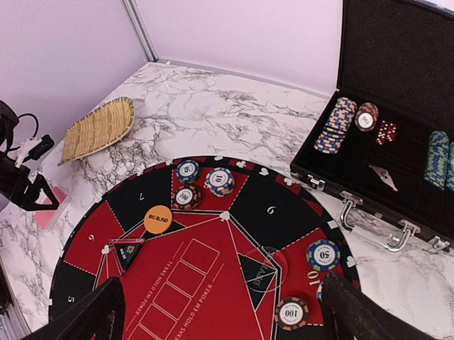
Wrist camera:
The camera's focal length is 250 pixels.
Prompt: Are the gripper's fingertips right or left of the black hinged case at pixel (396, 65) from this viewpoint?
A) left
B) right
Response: A

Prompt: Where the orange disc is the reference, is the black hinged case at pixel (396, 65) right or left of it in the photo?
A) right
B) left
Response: A

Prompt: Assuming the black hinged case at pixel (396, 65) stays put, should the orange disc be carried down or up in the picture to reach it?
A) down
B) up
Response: B

